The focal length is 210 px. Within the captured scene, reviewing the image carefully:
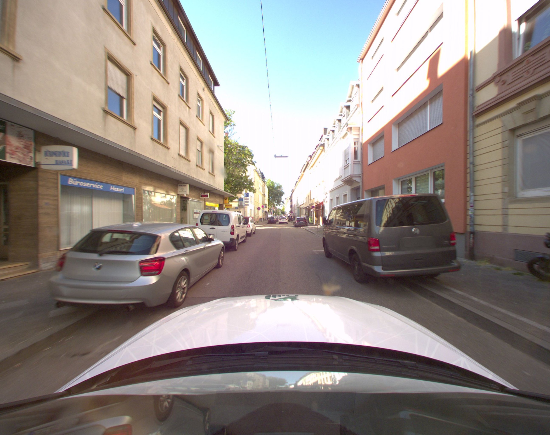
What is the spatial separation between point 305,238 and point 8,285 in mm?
12463

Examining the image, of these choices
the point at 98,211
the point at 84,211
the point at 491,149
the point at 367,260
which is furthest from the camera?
the point at 98,211

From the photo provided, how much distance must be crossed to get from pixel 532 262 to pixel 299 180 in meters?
57.6

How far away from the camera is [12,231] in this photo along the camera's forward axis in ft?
17.2

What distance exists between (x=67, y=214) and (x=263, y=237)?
9934mm

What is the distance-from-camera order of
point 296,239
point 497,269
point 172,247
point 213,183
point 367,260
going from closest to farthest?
point 172,247 < point 367,260 < point 497,269 < point 296,239 < point 213,183

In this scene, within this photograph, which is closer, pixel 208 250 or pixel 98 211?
pixel 208 250

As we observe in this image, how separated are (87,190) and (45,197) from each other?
1.78 metres

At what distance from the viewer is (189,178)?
11595mm

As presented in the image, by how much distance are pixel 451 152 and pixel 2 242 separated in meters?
13.8

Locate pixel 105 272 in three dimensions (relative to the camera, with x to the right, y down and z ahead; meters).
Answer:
(-2.46, 0.78, 2.91)

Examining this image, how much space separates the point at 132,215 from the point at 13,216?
3.42 metres

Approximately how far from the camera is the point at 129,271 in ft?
9.75

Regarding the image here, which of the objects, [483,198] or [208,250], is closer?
[208,250]

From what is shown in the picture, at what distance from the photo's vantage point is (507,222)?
5.26 meters

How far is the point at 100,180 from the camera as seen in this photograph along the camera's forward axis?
6.92 meters

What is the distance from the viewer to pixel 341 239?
560cm

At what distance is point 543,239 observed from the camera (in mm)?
3953

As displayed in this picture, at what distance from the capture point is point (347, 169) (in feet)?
51.4

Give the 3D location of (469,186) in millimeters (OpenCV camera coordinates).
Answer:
(5688, -884, 6142)

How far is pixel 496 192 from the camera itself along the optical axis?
5.49m

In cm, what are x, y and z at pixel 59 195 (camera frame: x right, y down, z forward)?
(-601, -57, 564)

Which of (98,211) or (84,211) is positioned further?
(98,211)
